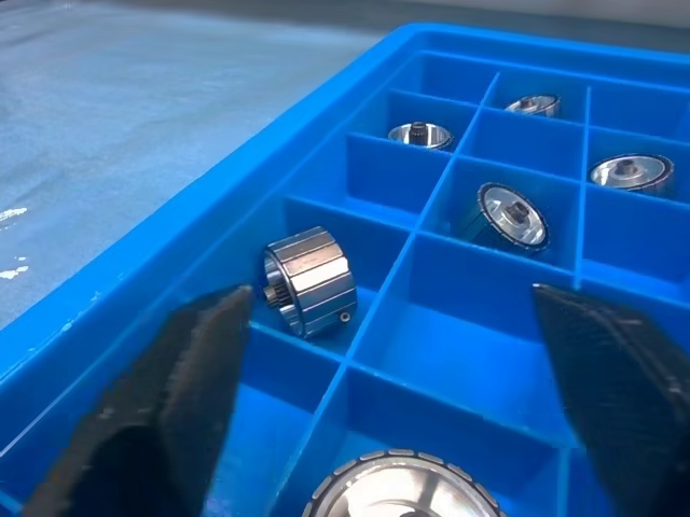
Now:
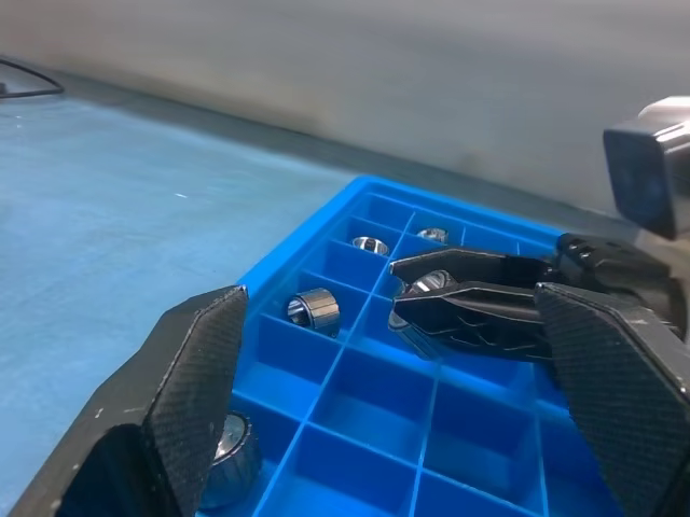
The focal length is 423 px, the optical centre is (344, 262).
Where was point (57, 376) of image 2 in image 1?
out of view
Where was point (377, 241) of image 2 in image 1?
[432, 127]
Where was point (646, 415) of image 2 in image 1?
on the gripper
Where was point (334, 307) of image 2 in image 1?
[340, 265]
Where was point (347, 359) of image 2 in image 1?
[357, 392]
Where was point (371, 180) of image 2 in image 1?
[422, 29]
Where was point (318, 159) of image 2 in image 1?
[357, 26]
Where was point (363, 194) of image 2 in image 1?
[410, 54]
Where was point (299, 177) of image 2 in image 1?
[328, 51]
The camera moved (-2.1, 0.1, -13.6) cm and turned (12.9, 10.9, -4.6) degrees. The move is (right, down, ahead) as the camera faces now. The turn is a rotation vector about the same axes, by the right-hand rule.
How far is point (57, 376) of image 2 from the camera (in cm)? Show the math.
Same point in image 1: out of view, so can't triangulate
Depth by eye ≈ 21.9 cm
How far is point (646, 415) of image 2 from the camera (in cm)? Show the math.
Same point in image 1: it moves with the camera, so can't triangulate
Depth by eye ≈ 6.6 cm
